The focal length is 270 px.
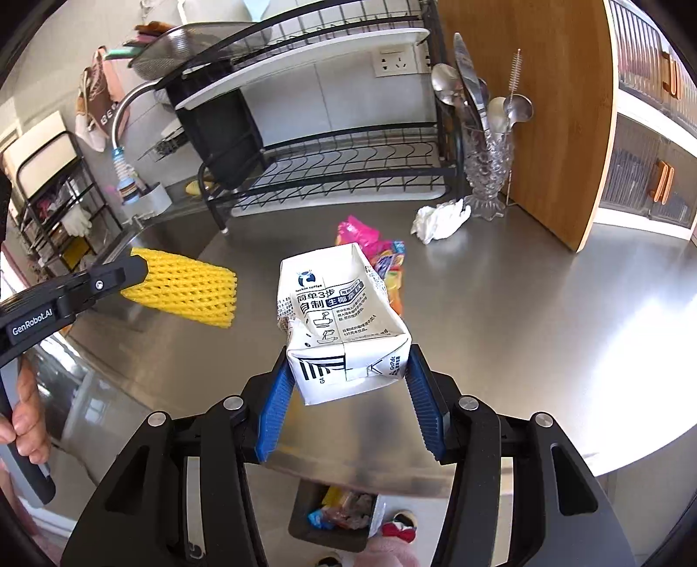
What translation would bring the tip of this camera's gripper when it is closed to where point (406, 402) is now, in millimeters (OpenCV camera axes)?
(46, 57, 70)

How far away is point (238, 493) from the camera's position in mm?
42

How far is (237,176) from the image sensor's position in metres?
0.480

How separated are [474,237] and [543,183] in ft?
0.431

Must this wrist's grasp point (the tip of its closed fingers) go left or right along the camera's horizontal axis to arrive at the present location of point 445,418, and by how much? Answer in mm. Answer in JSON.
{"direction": "right", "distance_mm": 28}

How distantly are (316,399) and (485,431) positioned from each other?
0.246 ft

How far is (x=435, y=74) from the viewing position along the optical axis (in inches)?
8.49

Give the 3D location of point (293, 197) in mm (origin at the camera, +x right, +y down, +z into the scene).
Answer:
(-86, -141, 401)

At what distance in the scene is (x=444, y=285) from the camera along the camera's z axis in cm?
27.2

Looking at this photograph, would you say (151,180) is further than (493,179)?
Yes

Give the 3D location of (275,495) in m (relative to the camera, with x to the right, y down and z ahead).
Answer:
(-0.261, 0.750, 0.727)

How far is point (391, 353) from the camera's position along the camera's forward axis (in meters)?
0.105

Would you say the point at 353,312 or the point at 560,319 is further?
the point at 560,319

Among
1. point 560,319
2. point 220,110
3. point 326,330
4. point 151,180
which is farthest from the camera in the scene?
point 151,180

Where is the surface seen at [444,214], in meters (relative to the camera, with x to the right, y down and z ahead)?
(0.117, -0.088, 0.301)

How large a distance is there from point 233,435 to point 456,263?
0.285 m

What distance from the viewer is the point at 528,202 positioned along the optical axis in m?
0.313

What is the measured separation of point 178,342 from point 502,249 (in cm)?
42.9

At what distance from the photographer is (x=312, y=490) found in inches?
22.66

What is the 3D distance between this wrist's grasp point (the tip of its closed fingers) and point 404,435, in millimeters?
102

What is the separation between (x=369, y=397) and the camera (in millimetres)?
210

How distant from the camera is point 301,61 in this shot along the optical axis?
23.3 centimetres

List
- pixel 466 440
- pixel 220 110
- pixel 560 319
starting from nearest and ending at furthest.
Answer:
pixel 466 440 < pixel 560 319 < pixel 220 110

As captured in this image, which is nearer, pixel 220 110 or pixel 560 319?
pixel 560 319

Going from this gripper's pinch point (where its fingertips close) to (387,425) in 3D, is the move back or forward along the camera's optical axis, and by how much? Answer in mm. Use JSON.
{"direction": "forward", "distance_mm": 61}

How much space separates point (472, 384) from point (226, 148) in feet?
1.790

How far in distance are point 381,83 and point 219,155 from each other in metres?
0.347
